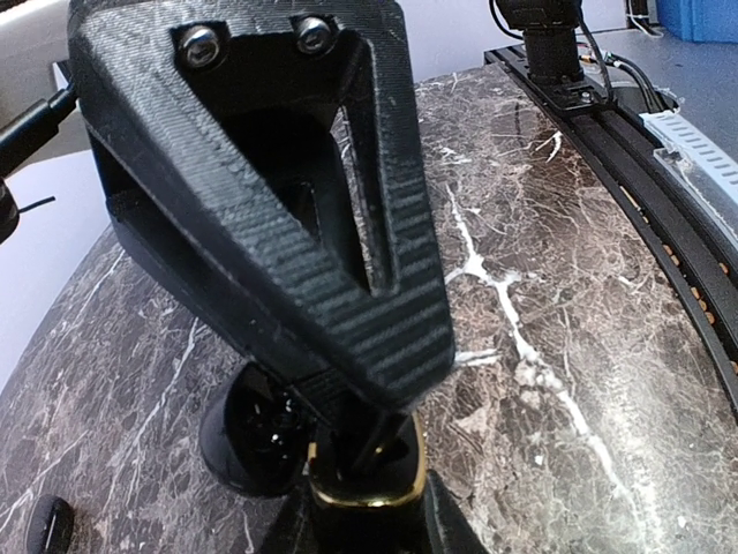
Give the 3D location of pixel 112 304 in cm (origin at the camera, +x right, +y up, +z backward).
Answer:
(-28.3, -2.9, -39.2)

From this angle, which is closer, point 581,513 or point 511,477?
point 581,513

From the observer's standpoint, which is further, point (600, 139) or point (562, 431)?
point (600, 139)

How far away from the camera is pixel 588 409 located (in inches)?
5.99

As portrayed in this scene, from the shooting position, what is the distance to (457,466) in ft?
0.52

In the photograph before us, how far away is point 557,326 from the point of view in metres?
0.19

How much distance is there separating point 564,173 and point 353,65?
262 mm

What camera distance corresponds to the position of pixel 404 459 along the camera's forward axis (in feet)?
0.22

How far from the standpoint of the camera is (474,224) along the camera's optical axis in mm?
269

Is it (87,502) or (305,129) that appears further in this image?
(87,502)

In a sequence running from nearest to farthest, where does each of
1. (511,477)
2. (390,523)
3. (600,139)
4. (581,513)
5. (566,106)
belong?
(390,523), (581,513), (511,477), (600,139), (566,106)

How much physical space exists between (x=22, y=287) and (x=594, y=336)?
0.70 meters

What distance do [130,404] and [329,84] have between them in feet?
0.95

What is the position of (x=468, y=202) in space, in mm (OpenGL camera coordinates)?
(82, 57, -288)

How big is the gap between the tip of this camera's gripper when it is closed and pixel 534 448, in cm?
9.6

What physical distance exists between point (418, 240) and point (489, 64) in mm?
571

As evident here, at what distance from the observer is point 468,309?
0.22m

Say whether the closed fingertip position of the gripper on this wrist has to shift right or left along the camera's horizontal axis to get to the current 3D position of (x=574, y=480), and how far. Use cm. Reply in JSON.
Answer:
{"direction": "right", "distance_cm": 8.7}

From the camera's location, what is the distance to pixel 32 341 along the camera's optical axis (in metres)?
0.43

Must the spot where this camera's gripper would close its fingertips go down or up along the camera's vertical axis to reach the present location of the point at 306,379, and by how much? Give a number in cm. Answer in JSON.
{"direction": "up", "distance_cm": 3.4}

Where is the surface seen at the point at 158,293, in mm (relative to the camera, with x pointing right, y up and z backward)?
(-202, -15, -363)

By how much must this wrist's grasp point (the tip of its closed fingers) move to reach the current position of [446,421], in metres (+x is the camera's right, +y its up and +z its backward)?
(0.039, -0.014, -0.084)

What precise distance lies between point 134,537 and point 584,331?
0.928 feet

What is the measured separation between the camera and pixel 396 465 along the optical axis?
0.07m

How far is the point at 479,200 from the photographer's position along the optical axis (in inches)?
11.29

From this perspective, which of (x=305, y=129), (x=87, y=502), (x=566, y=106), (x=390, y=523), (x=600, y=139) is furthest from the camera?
(x=566, y=106)

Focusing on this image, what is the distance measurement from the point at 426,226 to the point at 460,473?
137mm
